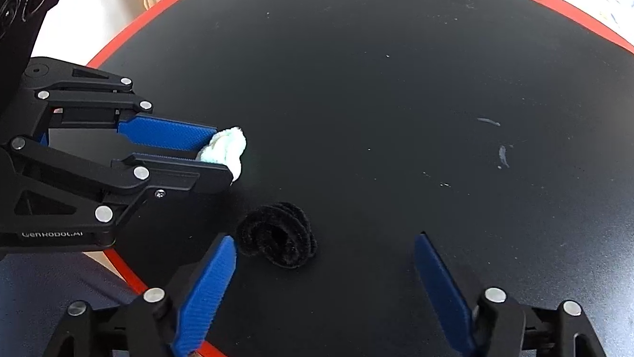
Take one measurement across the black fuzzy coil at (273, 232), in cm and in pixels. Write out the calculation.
Physical span ≈ 2.9 cm
Opposite edges: (267, 205), (283, 268)
Span in the image = √((283 - 267)² + (268 - 205)²) = 65 px
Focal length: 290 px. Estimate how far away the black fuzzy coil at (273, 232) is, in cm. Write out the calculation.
Depth = focal length × physical span / span in the image = 290 × 2.9 / 65 = 12.9 cm
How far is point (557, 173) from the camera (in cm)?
13.4
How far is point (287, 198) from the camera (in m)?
0.143
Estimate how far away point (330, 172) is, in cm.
14.9
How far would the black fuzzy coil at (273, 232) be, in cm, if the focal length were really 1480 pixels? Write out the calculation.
Depth = focal length × physical span / span in the image = 1480 × 2.9 / 65 = 66.0 cm
